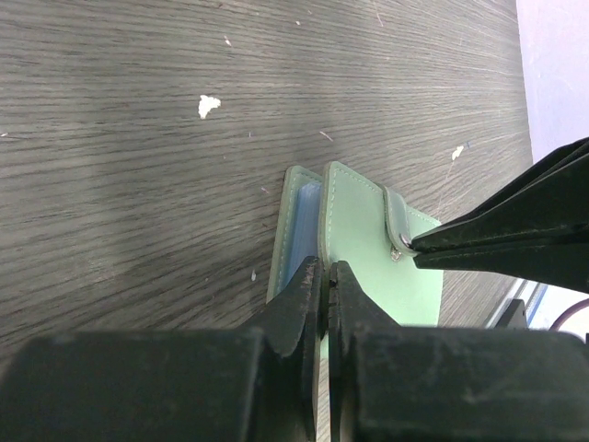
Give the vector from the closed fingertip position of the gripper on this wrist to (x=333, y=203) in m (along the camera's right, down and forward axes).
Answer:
(0.004, -0.025, 0.000)

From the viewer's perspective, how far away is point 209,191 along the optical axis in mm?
139

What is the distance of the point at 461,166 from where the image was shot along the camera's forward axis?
31.4 centimetres

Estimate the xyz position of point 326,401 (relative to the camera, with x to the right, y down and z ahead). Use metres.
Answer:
(0.014, 0.080, 0.176)

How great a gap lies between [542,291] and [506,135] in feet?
0.745

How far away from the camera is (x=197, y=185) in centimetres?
13.6

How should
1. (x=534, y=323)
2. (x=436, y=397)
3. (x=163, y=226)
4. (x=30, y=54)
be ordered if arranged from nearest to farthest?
(x=436, y=397)
(x=30, y=54)
(x=163, y=226)
(x=534, y=323)

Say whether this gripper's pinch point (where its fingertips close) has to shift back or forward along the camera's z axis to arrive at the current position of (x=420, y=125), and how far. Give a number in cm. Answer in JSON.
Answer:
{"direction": "forward", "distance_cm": 11.1}

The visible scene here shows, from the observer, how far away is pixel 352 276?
0.407 ft

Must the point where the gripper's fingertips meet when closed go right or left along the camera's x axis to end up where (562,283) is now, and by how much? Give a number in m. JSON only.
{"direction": "right", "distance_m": 0.072}

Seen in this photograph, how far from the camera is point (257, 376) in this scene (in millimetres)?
36

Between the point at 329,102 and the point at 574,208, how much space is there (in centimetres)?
11.8

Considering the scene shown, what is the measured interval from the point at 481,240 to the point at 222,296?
0.309 feet

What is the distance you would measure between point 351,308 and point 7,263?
0.081 metres

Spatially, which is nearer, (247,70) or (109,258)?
(109,258)

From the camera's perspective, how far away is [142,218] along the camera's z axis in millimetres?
121

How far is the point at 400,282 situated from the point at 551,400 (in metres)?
0.154

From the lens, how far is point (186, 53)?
0.442 ft

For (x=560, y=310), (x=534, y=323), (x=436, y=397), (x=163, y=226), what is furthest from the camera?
(x=560, y=310)

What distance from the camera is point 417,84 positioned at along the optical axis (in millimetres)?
260

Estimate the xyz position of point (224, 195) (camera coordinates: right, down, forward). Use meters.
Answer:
(-0.024, -0.009, 0.143)

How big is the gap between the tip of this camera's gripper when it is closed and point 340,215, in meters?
0.022

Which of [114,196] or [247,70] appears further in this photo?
[247,70]

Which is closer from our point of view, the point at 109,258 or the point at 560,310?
the point at 109,258

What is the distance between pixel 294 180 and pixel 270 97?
35 mm

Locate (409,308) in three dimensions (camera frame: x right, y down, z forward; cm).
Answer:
(5.5, 4.2, 18.5)

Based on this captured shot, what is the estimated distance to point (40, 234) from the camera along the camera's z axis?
4.05 inches
